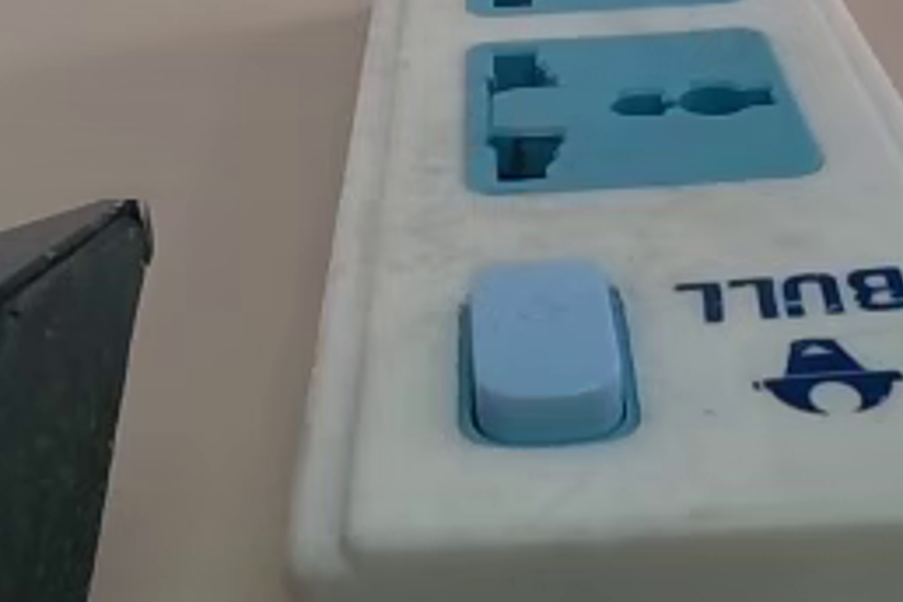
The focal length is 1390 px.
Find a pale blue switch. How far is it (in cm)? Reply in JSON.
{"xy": [547, 372], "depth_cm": 9.6}
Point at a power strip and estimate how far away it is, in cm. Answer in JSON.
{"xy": [701, 460], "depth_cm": 9.1}
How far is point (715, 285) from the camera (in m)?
0.109
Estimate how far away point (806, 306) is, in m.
0.105
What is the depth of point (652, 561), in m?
0.087
